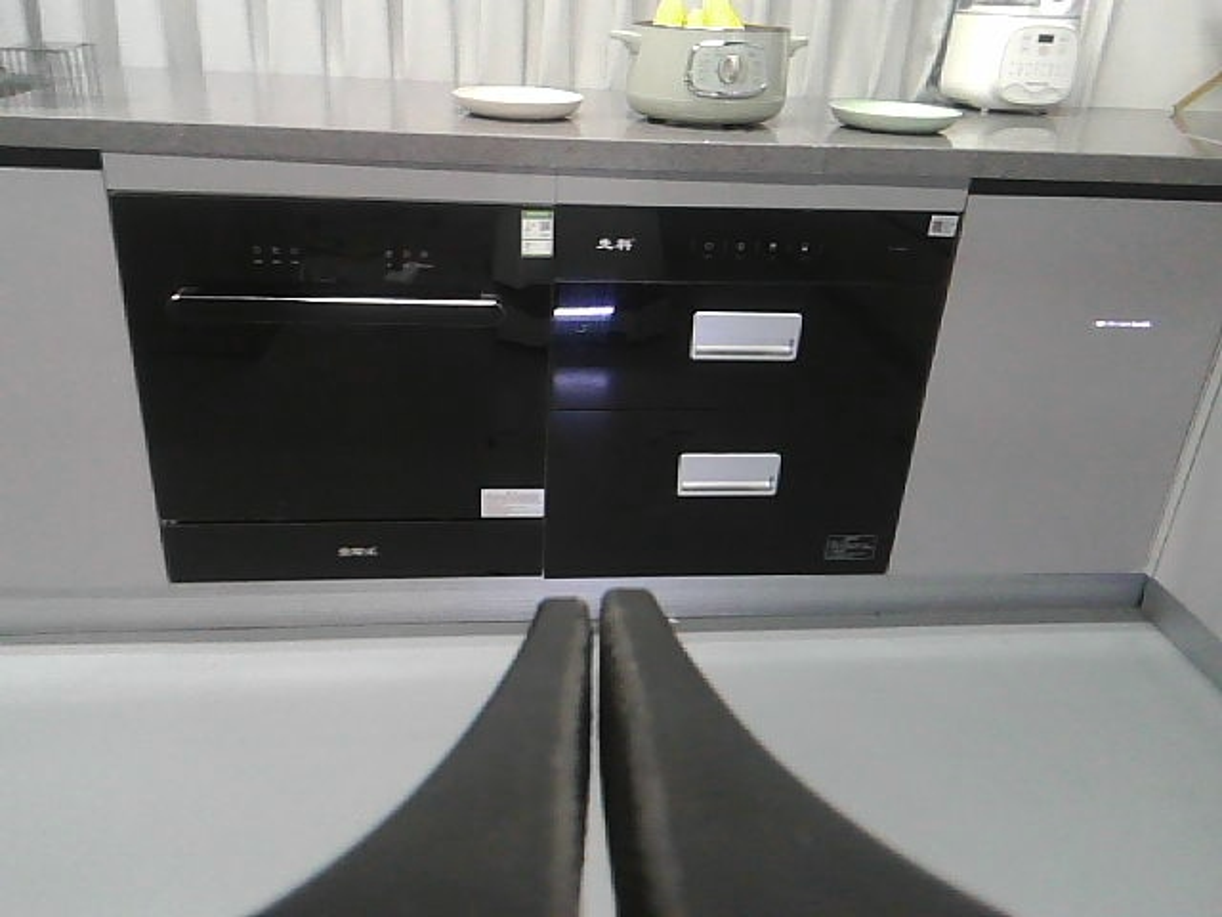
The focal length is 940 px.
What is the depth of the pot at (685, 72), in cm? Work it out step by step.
True size: about 22.8 cm
Edges: (629, 71), (786, 76)
Size in pixels = sqrt((786 - 629)^2 + (76 - 71)^2) = 157 px
Distance = focal length * true size / size in pixels = 940 * 22.8 / 157 = 136.5 cm
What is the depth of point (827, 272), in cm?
137.5
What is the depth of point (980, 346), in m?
1.445
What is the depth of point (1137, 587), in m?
1.688
